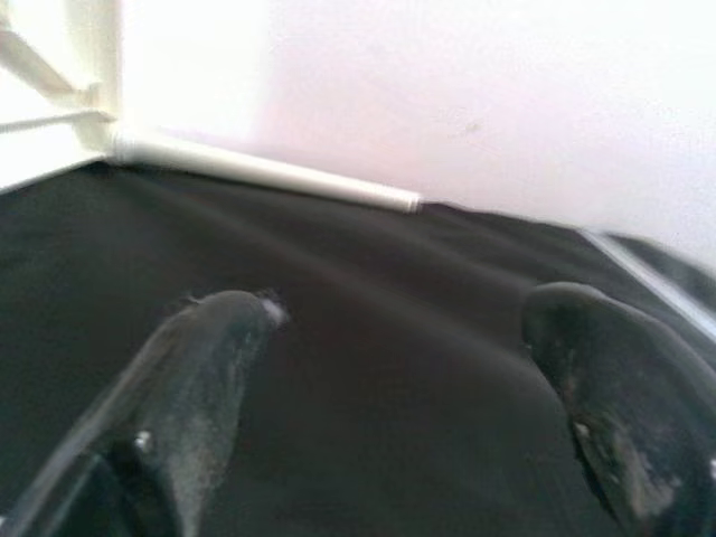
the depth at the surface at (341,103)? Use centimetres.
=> 63.7 centimetres.
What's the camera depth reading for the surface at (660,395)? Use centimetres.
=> 6.2 centimetres.
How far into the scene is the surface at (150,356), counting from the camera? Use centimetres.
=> 6.7 centimetres.
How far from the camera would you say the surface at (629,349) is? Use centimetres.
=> 6.9 centimetres.
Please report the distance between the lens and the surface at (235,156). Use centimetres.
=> 55.5 centimetres.
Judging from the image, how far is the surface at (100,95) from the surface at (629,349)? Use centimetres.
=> 56.1 centimetres.
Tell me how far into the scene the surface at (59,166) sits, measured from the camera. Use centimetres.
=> 44.9 centimetres.
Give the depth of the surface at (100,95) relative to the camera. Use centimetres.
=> 48.7 centimetres.
